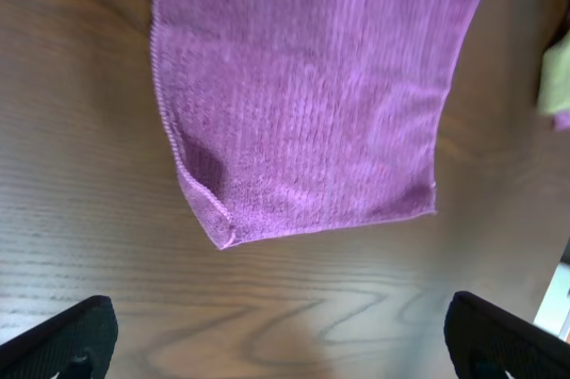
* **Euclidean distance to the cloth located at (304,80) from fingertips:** 21.1 centimeters
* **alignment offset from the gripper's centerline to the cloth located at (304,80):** right 2.3 centimeters / up 2.9 centimeters
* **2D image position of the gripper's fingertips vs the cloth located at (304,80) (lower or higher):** lower
